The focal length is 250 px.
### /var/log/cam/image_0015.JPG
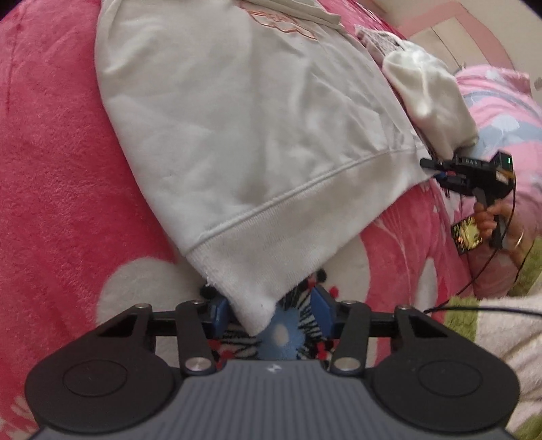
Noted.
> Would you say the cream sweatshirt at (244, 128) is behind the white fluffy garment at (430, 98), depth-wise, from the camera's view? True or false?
false
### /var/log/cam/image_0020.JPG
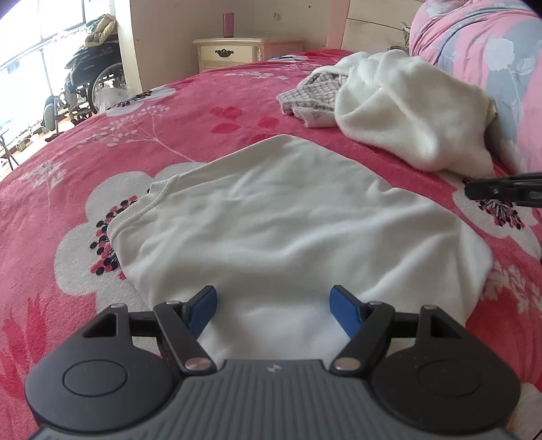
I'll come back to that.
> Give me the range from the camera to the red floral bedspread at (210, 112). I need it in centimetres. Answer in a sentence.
It's 45.9 cm away.
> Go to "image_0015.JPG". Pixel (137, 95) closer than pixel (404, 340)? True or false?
false
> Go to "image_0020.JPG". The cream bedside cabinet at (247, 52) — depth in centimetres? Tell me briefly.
109.0 cm, roughly.
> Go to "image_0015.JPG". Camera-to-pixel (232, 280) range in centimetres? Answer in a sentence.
The depth is 14.3 cm.
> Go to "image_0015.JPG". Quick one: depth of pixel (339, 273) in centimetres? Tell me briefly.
21.2 cm.
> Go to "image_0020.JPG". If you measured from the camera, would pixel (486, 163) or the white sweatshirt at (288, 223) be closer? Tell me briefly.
Going with the white sweatshirt at (288, 223).
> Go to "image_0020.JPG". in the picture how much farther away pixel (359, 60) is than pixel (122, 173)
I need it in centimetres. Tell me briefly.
by 15.1 cm
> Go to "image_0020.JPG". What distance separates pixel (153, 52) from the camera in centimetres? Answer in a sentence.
I'd say 118.2 cm.
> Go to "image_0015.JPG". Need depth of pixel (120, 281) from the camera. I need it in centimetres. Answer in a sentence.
It's 12.1 cm away.
